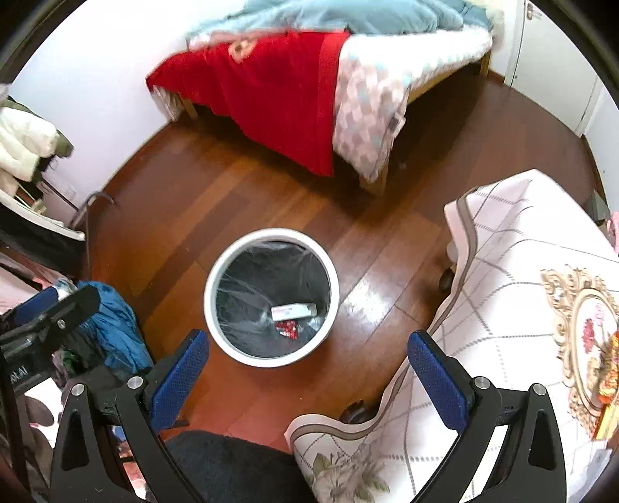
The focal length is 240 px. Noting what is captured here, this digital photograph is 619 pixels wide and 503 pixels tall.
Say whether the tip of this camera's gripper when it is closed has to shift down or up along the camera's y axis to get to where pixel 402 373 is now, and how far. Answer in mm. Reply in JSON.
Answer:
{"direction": "down", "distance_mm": 125}

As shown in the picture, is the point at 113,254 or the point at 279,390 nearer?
the point at 279,390

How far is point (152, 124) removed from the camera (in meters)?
1.144

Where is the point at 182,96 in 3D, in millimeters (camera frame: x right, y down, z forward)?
(-668, -886, 913)

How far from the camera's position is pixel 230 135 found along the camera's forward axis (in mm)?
1052

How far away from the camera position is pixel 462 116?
34.91 inches

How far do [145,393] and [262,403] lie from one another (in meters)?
0.604

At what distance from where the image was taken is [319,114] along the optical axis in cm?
52.9

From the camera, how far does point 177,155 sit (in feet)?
3.571

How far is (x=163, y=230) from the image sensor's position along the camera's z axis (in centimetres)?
86.6

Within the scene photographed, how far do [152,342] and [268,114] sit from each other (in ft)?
2.825

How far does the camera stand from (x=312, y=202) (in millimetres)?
783

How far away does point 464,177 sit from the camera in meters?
0.733

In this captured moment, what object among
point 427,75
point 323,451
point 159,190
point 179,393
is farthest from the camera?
point 159,190

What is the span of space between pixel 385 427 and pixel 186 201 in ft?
3.370

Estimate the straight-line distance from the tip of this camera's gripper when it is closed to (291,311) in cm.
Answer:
47.7

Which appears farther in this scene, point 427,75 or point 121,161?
point 121,161

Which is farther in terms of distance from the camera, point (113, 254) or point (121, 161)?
point (121, 161)

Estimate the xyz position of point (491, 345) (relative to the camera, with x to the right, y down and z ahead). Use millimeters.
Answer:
(168, 76, 161)

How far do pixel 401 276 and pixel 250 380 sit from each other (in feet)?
1.667

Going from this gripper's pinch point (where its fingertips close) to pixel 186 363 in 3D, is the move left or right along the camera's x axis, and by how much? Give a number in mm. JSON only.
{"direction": "left", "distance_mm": 50}

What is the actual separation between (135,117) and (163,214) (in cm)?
85.1

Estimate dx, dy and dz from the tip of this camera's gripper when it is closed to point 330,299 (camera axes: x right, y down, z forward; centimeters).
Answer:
(3.4, 2.0, 24.3)

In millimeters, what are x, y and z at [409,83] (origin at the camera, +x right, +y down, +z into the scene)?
(203, -360, 345)

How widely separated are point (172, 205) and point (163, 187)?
0.187 meters

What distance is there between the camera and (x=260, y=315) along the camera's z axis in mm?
589

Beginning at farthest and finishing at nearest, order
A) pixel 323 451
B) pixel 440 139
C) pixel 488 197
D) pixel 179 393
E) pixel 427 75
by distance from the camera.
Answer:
1. pixel 440 139
2. pixel 427 75
3. pixel 488 197
4. pixel 323 451
5. pixel 179 393
